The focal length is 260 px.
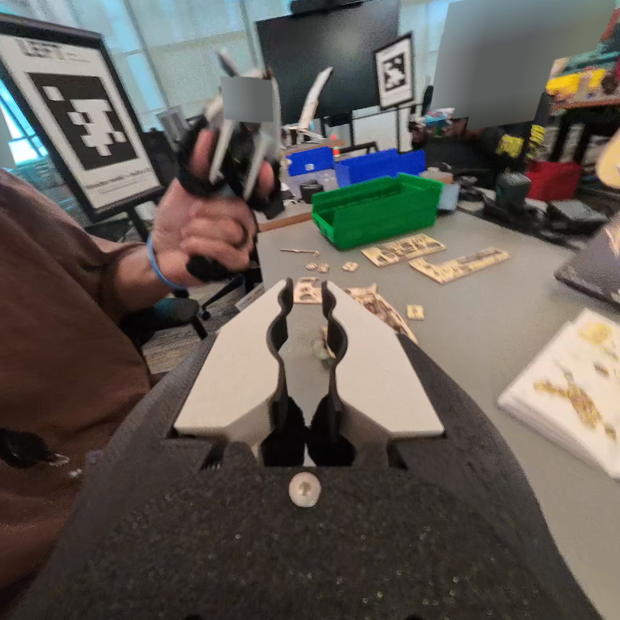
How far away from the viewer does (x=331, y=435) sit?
0.28 meters

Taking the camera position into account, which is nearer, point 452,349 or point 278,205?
point 452,349

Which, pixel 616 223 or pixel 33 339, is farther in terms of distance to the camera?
pixel 616 223

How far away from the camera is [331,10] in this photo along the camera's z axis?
2925mm

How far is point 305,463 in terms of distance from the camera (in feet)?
0.90

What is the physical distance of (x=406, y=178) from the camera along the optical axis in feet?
2.51

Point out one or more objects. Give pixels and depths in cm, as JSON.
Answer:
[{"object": "grey worktop", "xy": [470, 322], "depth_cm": 39.4}]

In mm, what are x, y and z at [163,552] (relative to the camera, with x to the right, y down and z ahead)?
(-24, 39, 42)

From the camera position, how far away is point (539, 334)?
1.159ft

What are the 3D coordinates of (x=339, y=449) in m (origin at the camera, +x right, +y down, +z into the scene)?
(0.031, 0.146, 0.272)

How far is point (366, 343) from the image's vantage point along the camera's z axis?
0.297ft

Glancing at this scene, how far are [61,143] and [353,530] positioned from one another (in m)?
0.74

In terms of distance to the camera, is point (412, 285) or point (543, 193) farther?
point (543, 193)

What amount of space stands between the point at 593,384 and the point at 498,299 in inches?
7.33

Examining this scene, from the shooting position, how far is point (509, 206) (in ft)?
2.06

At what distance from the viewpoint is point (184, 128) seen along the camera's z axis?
5.441ft

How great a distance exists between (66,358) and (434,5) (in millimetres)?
6659

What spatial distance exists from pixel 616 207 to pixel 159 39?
5834 mm
